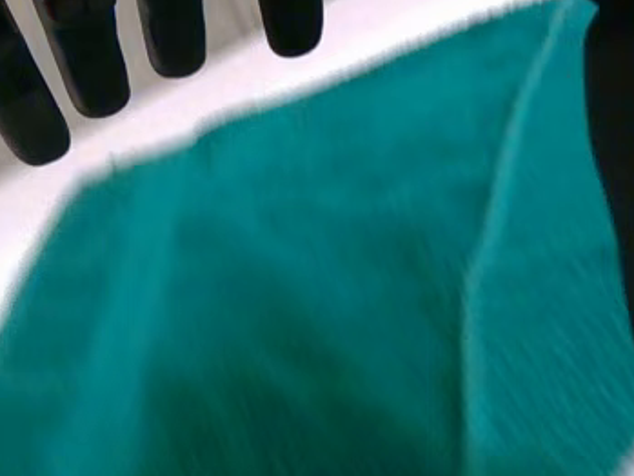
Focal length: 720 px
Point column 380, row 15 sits 656 millimetres from the camera.
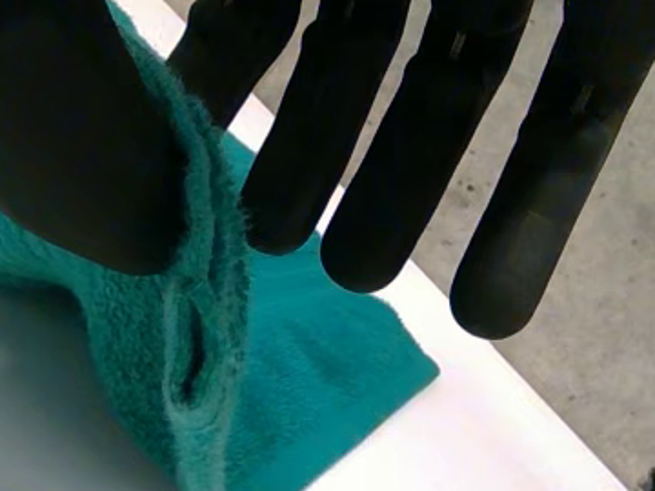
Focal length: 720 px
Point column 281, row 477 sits 249 millimetres from the camera.
